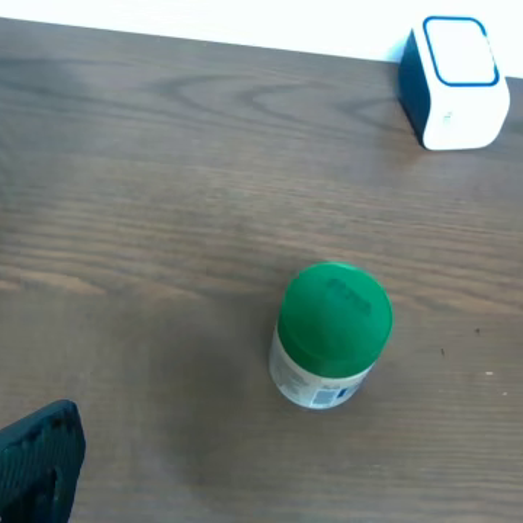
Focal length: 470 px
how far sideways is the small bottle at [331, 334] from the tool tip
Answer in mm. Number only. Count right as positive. 16
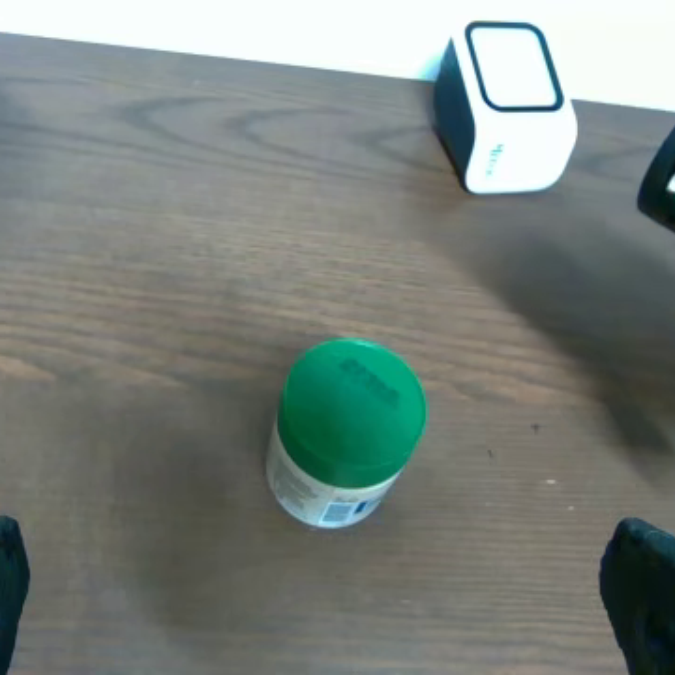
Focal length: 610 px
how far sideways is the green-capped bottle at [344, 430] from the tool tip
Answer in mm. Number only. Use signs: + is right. 15
